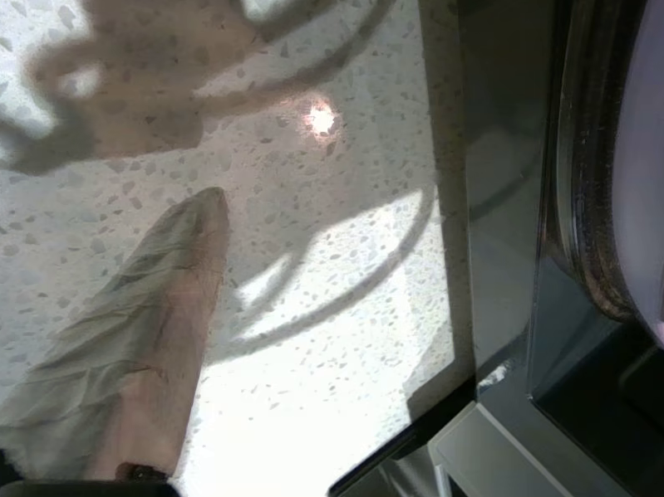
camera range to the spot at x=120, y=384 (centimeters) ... 8.1
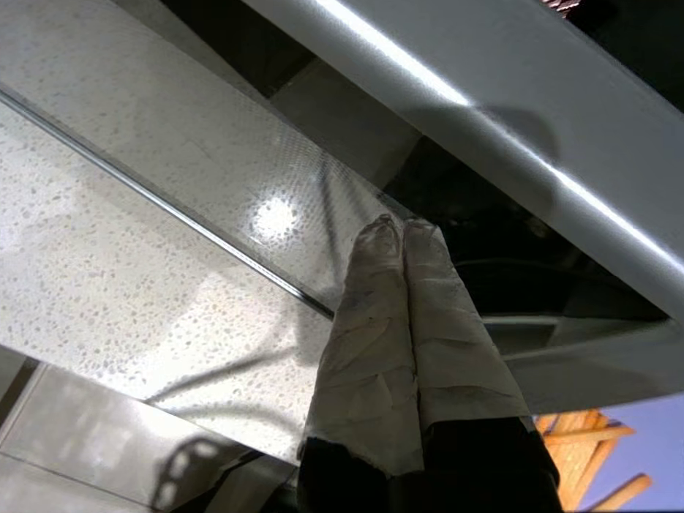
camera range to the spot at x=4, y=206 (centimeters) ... 32.7
